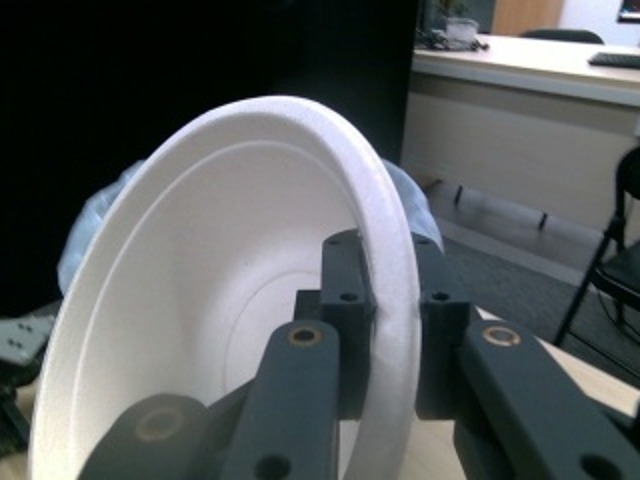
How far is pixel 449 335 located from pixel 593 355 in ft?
5.13

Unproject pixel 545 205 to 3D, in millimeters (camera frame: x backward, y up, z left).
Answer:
(-1613, 133, -856)

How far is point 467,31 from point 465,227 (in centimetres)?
85.3

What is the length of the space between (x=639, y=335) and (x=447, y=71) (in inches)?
45.79

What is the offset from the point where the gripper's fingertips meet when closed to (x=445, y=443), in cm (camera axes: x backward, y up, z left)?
(-32.0, -19.8, -11.3)

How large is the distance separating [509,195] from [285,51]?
109.6 cm

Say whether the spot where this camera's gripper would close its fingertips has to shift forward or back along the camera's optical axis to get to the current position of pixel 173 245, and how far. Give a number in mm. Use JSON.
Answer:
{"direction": "forward", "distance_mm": 95}

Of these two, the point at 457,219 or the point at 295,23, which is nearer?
the point at 295,23

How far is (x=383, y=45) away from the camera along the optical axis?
1307mm

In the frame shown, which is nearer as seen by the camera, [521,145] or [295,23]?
[295,23]

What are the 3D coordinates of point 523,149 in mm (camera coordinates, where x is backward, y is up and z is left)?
(-1582, 338, -755)

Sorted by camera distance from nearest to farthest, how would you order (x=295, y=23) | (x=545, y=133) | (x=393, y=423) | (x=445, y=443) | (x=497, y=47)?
1. (x=393, y=423)
2. (x=445, y=443)
3. (x=295, y=23)
4. (x=545, y=133)
5. (x=497, y=47)

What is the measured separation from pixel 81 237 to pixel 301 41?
3.122 ft

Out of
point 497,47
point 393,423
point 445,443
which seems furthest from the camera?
point 497,47

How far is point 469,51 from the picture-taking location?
1.78 m

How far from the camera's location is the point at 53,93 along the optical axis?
75.8 cm

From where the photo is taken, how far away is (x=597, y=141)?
4.519ft

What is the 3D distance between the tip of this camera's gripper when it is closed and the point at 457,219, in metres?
2.10

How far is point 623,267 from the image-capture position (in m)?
1.03

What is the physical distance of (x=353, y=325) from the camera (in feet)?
0.25

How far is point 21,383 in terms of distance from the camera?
0.44 metres

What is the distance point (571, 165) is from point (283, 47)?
3.515 ft

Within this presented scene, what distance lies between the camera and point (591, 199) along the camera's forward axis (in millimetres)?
1473

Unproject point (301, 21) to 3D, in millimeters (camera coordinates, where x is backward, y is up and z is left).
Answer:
(-1059, 535, 45)

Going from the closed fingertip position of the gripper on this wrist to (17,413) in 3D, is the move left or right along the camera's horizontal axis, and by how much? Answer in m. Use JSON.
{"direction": "left", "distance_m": 0.299}

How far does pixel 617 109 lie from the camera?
4.241ft
